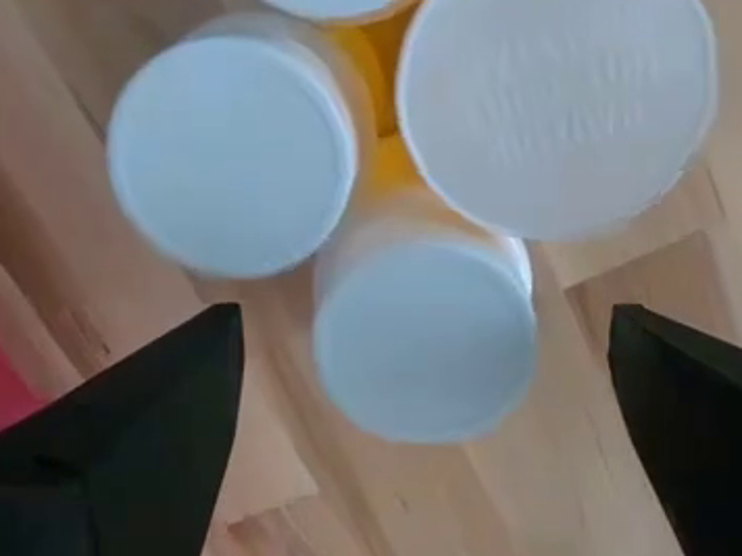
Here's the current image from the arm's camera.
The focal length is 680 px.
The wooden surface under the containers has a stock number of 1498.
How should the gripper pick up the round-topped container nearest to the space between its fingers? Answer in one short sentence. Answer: Close the fingers gently around its sides and lift it straight up, clear of its neighbours.
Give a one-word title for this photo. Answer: Bottles
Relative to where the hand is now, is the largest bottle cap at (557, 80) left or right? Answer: right
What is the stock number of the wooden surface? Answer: Stock number 1498
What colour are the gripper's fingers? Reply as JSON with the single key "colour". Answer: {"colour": "black"}
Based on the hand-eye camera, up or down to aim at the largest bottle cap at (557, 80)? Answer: up
